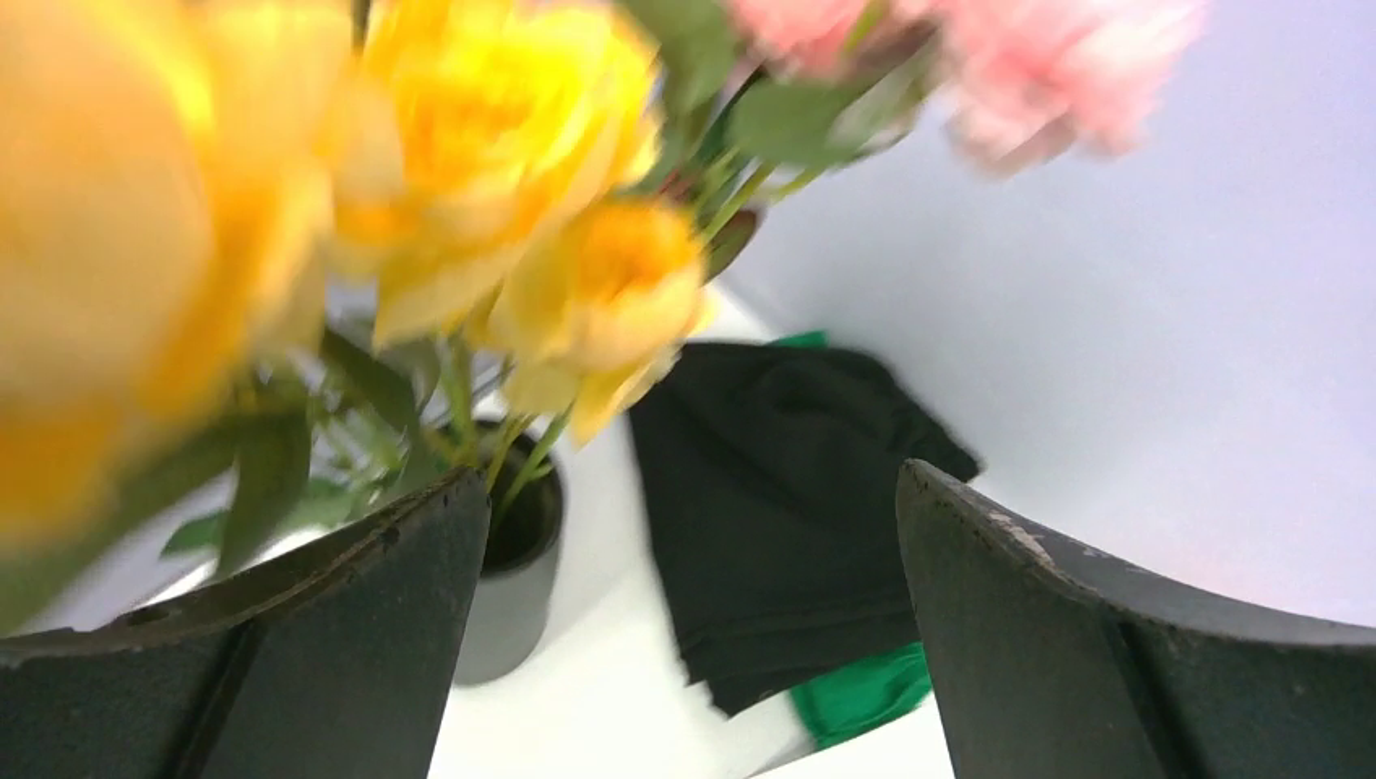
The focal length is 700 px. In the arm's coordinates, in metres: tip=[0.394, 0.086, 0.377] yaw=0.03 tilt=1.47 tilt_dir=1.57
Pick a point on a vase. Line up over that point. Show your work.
Vase: pixel (489, 649)
Spot straight below the gripper: (524, 721)
Gap right in the image ≈ -0.028 m
Gap up in the image ≈ 0.026 m
Image right, in the arm's axes = (cos(yaw), sin(yaw)) = (cos(0.03), sin(0.03)) = (1.000, 0.030)
Image up, in the arm's axes = (-sin(yaw), cos(yaw)) = (-0.030, 1.000)
Move = gap right × image right + gap up × image up = -0.028 × (1.000, 0.030) + 0.026 × (-0.030, 1.000) = (-0.029, 0.025) m
New position = tip + move = (0.394, 0.086) + (-0.029, 0.025) = (0.365, 0.111) m
Distance to move = √((-0.029)² + 0.025²) = 0.038 m
Lined up to begin with (within 0.02 m)? 0.038 ≥ 0.02, so no
